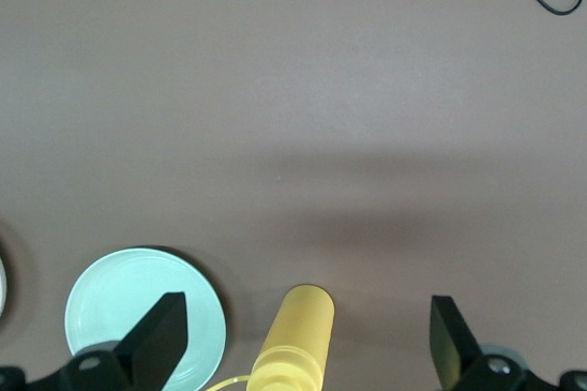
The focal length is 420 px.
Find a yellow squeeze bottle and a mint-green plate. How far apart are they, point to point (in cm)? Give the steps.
Yellow squeeze bottle: at (286, 380), depth ≈ 33.9 cm
Mint-green plate: at (119, 287), depth ≈ 50.7 cm
Offset across the image ≈ 22.9 cm
Depth offset = 50.7 − 33.9 = 16.8 cm
Distance = √(offset across the image² + depth offset²) = √(22.9² + 16.8²) = 28.4 cm
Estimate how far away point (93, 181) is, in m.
0.508
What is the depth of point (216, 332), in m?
0.502
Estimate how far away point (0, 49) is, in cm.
50.0
